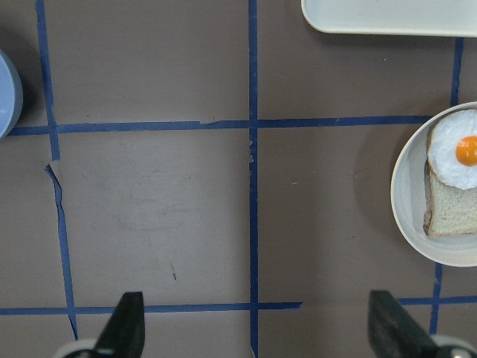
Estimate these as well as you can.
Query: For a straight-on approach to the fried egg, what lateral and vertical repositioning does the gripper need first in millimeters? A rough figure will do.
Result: Approximately 249 mm right and 54 mm up.
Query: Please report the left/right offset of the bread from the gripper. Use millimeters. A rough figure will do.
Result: Roughly 262 mm right for the bread.
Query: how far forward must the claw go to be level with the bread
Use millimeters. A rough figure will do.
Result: The bread is 289 mm ahead.
